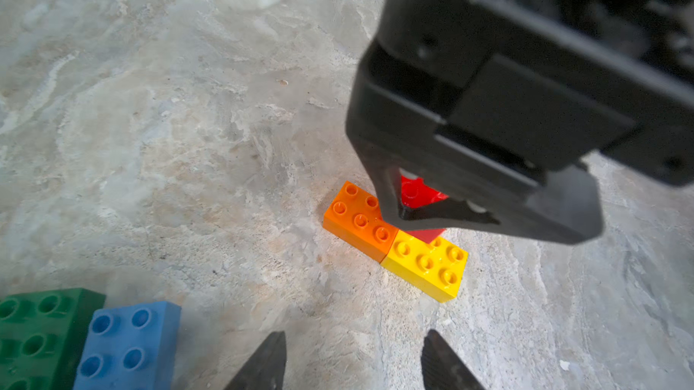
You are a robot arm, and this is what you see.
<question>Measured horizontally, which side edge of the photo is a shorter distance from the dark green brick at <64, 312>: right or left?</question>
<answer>left</answer>
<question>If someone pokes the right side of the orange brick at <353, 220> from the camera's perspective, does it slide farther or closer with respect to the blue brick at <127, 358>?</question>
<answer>closer</answer>
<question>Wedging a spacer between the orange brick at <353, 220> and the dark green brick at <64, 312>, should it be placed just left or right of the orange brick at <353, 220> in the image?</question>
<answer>left</answer>
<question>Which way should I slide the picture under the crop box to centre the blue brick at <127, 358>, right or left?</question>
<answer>right</answer>
